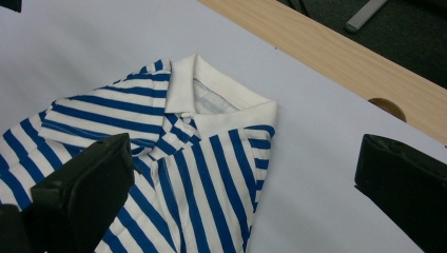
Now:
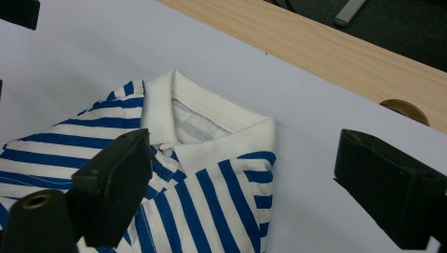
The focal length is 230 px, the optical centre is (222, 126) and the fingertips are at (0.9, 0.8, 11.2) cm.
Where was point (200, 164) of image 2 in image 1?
[213, 131]
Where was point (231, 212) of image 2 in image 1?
[235, 169]
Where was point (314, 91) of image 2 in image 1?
[313, 84]
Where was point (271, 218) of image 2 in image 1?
[266, 178]
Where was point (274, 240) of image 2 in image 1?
[267, 196]
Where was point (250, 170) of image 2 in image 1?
[253, 138]
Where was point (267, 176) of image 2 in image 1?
[266, 143]
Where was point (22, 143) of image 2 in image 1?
[68, 101]
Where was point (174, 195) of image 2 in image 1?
[190, 153]
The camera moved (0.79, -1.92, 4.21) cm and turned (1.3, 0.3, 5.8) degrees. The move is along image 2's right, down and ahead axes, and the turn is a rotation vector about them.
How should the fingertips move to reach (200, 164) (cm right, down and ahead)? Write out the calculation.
Same point in image 1: (213, 131)
Lens distortion: small
Without the rotation = (213, 131) rotated by (-1.3, -0.3, -5.8) degrees = (213, 137)
Shift in y = 137 − 164 = -27 px
Pixels from centre = 137 − 126 = 11 px
Depth = (focal length × move down − pixels from centre × move ahead) / shift = (230 × (-1.92) − 11 × 4.21) / (-27) = (-441.6 − 46.31) / (-27) = -487.91 / (-27) = 18.1 cm
Right of the camera = (x − centre x) × depth / focal length = (200 − 222) × 18.1 / 230 = -1.7 cm
Down from the camera = (y − centre y) × depth / focal length = (164 − 126) × 18.1 / 230 = 3.0 cm
From the fingertips = (right, down, depth) − fingertips = (-1.7, 3.0, 18.1) − (0.9, 0.8, 11.2) = (-2.6, 2.2, 6.9) cm
If I closed now, would that point be between the fingertips? no
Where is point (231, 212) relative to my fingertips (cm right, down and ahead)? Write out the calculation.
Same point in image 1: (235, 169)
Lens distortion: small
Without the rotation = (235, 169) rotated by (-1.3, -0.3, -5.8) degrees = (238, 173)
Shift in y = 173 − 212 = -39 px
Pixels from centre = 173 − 126 = 47 px
Depth = (focal length × move down − pixels from centre × move ahead) / shift = (230 × (-1.92) − 47 × 4.21) / (-39) = (-441.6 − 197.87) / (-39) = -639.47 / (-39) = 16.4 cm
Right of the camera = (x − centre x) × depth / focal length = (231 − 222) × 16.4 / 230 = 0.6 cm
Down from the camera = (y − centre y) × depth / focal length = (212 − 126) × 16.4 / 230 = 6.1 cm
From the fingertips = (right, down, depth) − fingertips = (0.6, 6.1, 16.4) − (0.9, 0.8, 11.2) = (-0.3, 5.3, 5.2) cm
If I closed now, would that point be between the fingertips? no
